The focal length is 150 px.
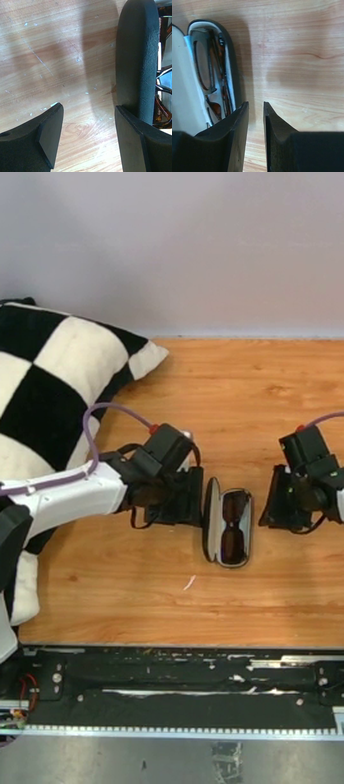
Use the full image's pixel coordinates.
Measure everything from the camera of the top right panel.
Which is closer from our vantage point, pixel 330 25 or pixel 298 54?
pixel 330 25

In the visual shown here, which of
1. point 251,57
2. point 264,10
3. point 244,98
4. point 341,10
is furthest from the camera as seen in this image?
point 244,98

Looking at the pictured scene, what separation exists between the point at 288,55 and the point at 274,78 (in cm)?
3.0

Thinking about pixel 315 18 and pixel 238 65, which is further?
pixel 238 65

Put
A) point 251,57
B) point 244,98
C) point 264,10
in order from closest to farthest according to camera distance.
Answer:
point 264,10, point 251,57, point 244,98

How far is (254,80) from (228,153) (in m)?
0.117

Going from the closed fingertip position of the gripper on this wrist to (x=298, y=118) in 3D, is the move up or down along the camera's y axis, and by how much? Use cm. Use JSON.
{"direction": "down", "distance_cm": 1.9}

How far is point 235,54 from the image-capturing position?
0.168 m

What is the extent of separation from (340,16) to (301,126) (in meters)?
0.121

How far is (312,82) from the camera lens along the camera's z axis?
15.2 centimetres

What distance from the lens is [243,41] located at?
0.519ft

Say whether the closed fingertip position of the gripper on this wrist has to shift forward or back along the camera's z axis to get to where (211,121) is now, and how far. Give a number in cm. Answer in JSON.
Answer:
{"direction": "forward", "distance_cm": 2.6}

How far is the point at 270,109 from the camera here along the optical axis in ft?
0.392

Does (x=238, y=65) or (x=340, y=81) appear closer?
(x=340, y=81)

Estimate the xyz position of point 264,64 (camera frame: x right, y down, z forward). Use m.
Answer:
(0.007, -0.023, 0.162)

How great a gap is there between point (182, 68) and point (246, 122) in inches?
3.31

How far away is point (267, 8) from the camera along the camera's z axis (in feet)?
0.444

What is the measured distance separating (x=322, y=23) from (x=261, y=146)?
181mm

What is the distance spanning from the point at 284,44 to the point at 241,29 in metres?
0.046

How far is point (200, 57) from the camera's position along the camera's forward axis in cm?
14.6

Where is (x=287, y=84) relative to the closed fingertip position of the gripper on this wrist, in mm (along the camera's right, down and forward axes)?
(33, -20, 14)

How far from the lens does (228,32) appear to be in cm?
16.0

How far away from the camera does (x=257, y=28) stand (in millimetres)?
147

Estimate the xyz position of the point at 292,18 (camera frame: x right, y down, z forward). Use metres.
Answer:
(0.030, -0.058, 0.132)

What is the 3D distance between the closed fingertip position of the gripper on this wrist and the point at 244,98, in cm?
4.7

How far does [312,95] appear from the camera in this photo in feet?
0.520

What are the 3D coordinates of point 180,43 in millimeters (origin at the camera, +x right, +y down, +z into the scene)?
(-73, -40, 146)
